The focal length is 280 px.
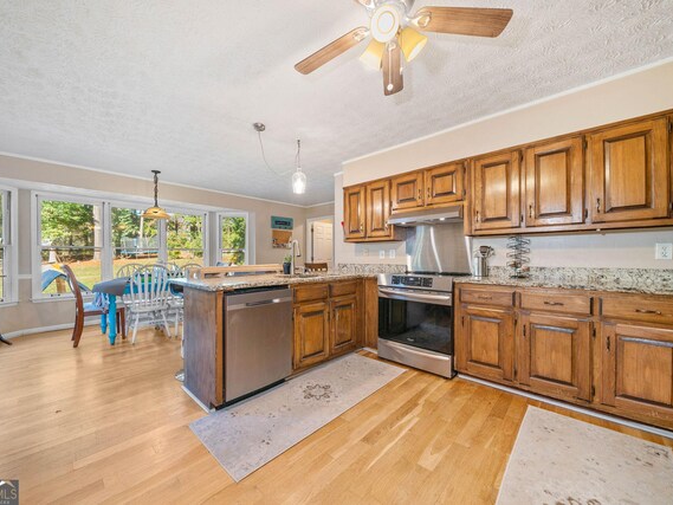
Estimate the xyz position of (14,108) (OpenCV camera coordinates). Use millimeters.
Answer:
(-2890, -1290, 2294)

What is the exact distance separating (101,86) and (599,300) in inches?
159

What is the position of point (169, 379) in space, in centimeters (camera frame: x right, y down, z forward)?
(-158, 119, 250)

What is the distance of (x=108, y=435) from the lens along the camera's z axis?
1688 mm

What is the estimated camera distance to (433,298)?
269 cm

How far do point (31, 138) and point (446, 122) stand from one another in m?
4.56

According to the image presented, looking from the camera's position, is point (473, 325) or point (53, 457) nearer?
point (53, 457)

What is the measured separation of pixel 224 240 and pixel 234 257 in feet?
1.44

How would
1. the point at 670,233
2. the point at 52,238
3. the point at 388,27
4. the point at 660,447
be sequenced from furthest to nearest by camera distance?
the point at 52,238, the point at 670,233, the point at 660,447, the point at 388,27

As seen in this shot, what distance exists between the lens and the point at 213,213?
5829 mm

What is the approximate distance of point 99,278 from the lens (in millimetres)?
4374

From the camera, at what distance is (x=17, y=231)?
12.0 ft

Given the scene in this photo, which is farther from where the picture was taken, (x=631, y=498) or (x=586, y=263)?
(x=586, y=263)

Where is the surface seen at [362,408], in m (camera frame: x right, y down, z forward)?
(0.18, 1.19, 2.10)

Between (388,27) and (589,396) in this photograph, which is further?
(589,396)

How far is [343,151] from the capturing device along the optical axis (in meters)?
3.57

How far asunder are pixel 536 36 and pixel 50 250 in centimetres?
619

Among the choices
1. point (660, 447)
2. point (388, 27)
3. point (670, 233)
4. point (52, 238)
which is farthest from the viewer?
point (52, 238)

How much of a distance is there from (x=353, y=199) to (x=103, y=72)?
2764mm

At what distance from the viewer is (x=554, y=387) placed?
2.19 metres

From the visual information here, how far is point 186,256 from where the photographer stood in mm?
5468

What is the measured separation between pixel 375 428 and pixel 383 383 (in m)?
0.66

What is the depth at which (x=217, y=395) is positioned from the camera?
196 centimetres
